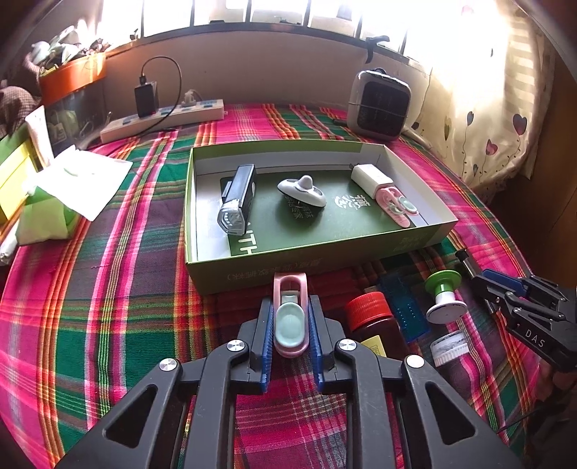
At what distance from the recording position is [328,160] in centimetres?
25.3

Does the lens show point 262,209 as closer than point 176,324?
No

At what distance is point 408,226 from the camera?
0.670 feet

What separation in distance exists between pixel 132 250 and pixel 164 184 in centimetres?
8.9

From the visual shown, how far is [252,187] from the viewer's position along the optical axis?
0.184 metres

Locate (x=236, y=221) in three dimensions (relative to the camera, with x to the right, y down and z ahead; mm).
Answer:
(-38, -18, 160)

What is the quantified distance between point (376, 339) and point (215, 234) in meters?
0.135

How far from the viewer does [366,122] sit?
0.348 meters

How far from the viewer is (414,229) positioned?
6.05 inches

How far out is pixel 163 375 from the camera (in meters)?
0.056

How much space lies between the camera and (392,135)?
362mm

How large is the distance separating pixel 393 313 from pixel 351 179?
169 millimetres

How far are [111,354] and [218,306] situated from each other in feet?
0.281

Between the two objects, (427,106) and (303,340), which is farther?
(427,106)

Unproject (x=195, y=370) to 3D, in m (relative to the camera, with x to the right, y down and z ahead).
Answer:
(-0.033, 0.045, 0.065)

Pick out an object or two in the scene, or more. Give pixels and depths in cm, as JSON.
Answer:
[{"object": "green box", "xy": [317, 259], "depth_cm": 14.1}, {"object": "pink clip", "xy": [290, 314], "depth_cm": 10.4}]

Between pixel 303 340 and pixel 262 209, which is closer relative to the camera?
pixel 303 340

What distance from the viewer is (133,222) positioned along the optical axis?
169 millimetres
